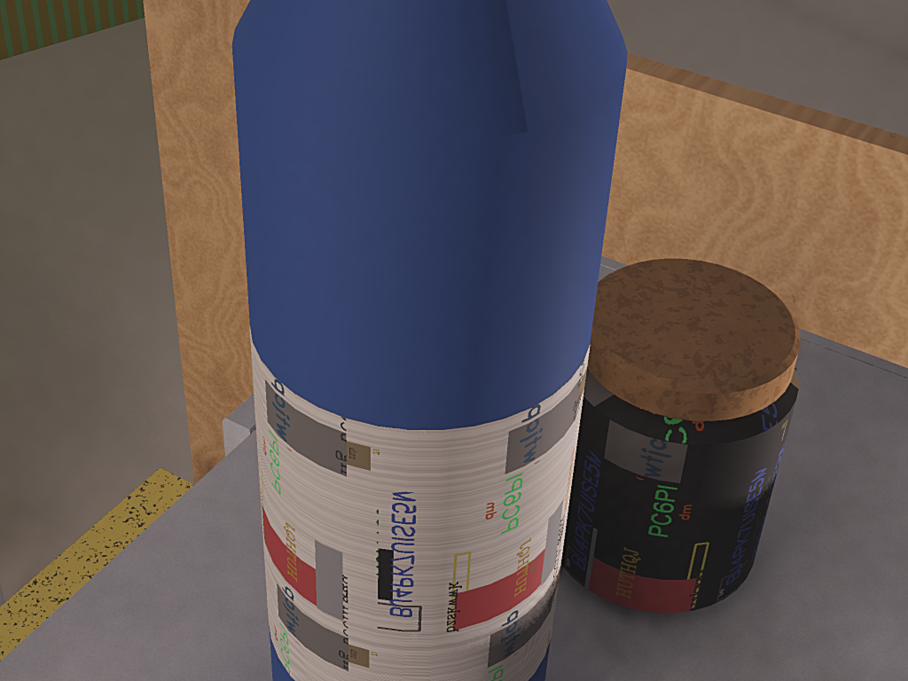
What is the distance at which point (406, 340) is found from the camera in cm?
30.5

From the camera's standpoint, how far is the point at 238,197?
110.4 centimetres

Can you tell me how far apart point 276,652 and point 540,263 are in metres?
0.17

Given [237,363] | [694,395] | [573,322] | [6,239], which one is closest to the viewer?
[573,322]

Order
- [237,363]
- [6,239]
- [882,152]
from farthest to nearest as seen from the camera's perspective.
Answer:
[6,239], [237,363], [882,152]

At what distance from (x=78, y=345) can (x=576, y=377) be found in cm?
264.9

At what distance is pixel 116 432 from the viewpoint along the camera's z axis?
2.66 meters

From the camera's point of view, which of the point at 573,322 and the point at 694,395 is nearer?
the point at 573,322

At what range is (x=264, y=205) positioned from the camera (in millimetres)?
304

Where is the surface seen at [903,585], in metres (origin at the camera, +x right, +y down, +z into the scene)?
(0.162, 0.089, 0.497)

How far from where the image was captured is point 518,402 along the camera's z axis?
12.81 inches

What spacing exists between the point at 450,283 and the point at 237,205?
0.84m

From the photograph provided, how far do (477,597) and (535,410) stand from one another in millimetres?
62

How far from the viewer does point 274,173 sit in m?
0.29

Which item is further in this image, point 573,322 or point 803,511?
point 803,511

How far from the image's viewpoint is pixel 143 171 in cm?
340.1

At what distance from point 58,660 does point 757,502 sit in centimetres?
23.8

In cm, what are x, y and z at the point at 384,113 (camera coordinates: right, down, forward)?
(-1.4, -4.5, 27.3)

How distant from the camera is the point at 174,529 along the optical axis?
0.50 metres

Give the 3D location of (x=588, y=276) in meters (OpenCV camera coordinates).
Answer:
(0.032, -0.015, 0.323)

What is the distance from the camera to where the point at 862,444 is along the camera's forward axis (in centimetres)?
55.5

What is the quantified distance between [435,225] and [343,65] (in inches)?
1.49
